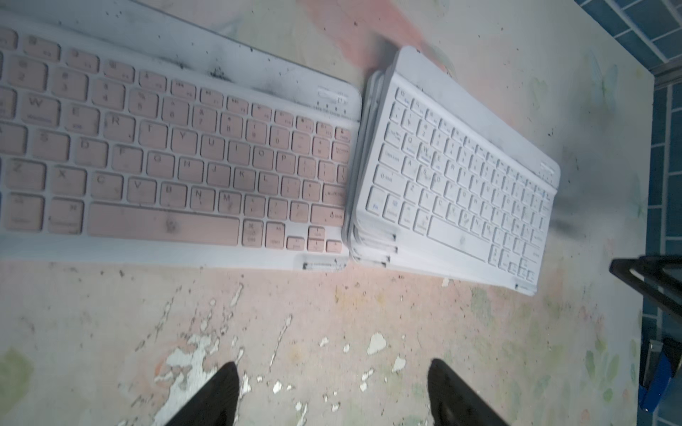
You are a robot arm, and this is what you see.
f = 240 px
Prompt: Is point x=286, y=85 nearer the camera than the pink-keyed keypad at x=176, y=159 is?
Response: No.

Prompt: Is point x=176, y=191 nearer the camera than point x=292, y=386 is?
Response: Yes.

Prompt: Between point x=317, y=198 and the pink-keyed keypad at x=176, y=159, what's the distance? Answer in m. No need to be exact. Tell me briefly.
Response: They're about 0.10 m apart.

Prompt: Depth of point x=317, y=198 from the viewer? Answer in m. No need to be exact. Tell me briefly.
Response: 0.19 m.

Prompt: What depth does the camera see point x=342, y=331 at? Answer in m. No need to be exact. Tell me briefly.
Response: About 0.21 m from the camera.

Prompt: depth of point x=329, y=91
Answer in m. No need to be exact. Tell me briefly.
Response: Estimated at 0.20 m.

